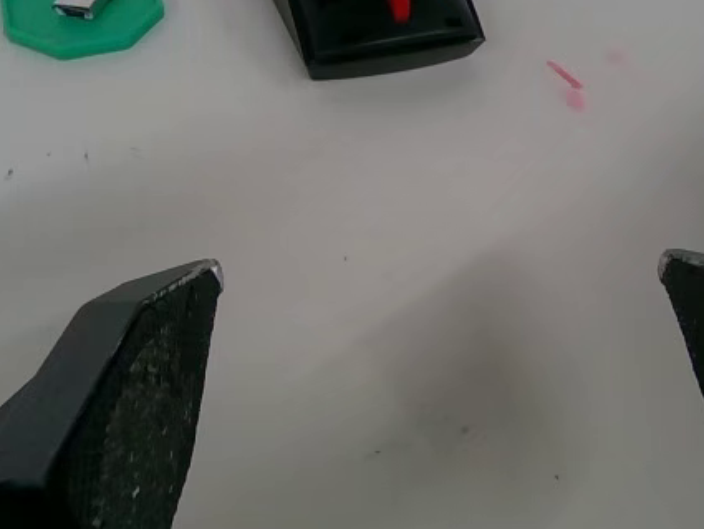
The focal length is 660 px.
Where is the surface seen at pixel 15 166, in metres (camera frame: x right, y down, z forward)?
(-0.084, -0.024, 0.164)

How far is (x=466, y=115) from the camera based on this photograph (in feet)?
0.617

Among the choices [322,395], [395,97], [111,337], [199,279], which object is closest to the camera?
[111,337]

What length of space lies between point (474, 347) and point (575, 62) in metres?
0.112

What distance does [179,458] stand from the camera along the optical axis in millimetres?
85

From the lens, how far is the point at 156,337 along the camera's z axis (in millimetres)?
78

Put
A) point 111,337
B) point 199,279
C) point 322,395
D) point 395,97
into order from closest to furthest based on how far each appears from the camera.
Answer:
point 111,337 < point 199,279 < point 322,395 < point 395,97

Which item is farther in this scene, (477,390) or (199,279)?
(477,390)

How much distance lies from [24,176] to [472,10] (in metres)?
0.138

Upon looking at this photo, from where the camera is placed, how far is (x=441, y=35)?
19.2 cm

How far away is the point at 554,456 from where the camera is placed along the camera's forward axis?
131 mm

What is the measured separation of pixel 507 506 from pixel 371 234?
0.068m

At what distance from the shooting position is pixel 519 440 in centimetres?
13.4

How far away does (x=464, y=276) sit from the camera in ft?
0.510

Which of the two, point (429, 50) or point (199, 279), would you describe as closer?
point (199, 279)

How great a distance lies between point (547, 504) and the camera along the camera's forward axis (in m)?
0.126

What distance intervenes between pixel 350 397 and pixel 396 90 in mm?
98

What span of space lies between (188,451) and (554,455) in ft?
0.251

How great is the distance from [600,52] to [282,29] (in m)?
0.105

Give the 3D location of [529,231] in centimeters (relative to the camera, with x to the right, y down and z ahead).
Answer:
(4.5, -0.8, 16.4)

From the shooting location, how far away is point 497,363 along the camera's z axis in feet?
0.470

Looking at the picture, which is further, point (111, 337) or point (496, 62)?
point (496, 62)

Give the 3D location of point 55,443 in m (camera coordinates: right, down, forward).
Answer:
(-0.026, 0.016, 0.060)
